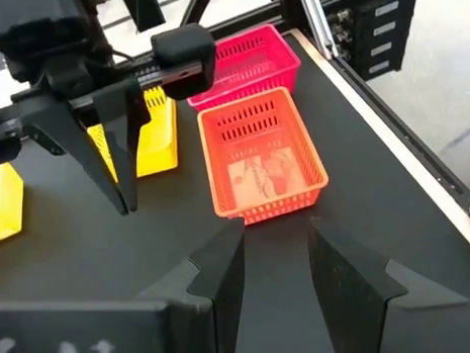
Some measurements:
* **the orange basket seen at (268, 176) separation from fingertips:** 282 millimeters
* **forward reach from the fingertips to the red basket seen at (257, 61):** 432 millimeters
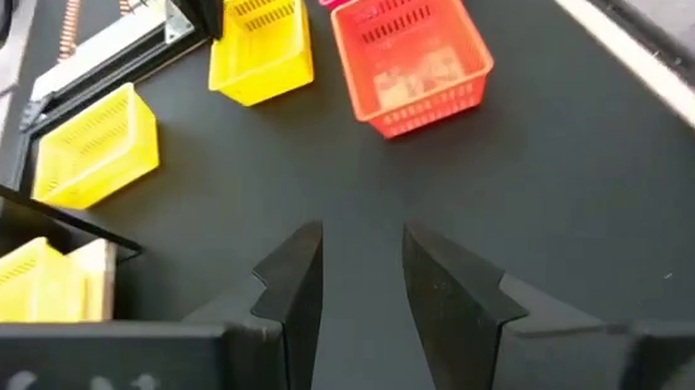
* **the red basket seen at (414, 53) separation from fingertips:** 344 millimeters
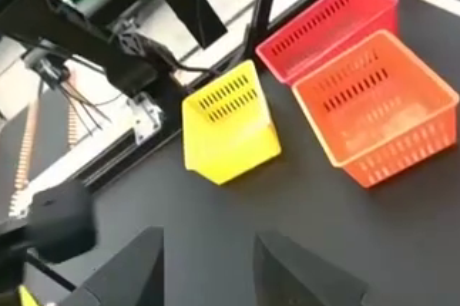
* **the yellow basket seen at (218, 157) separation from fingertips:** 437 millimeters
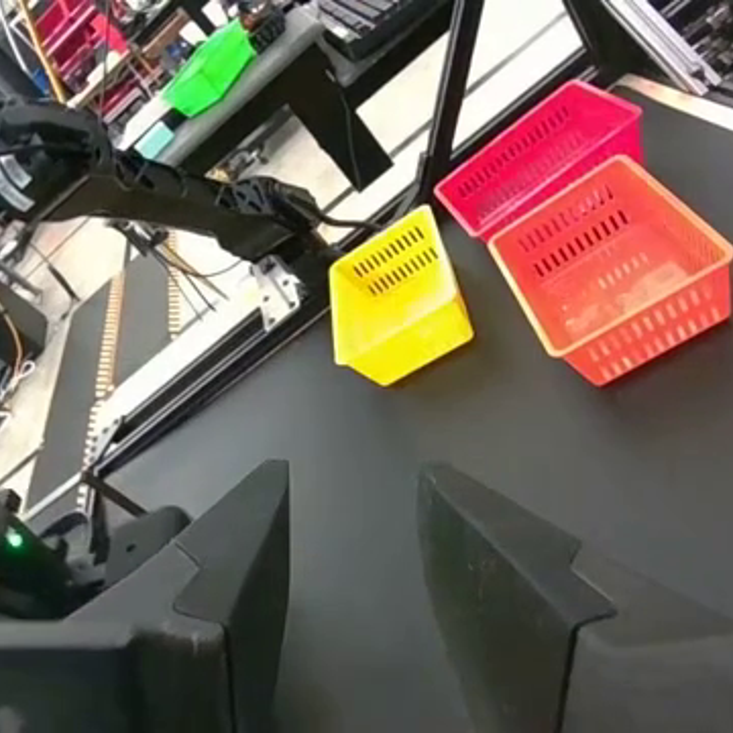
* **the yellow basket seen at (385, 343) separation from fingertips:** 433 millimeters
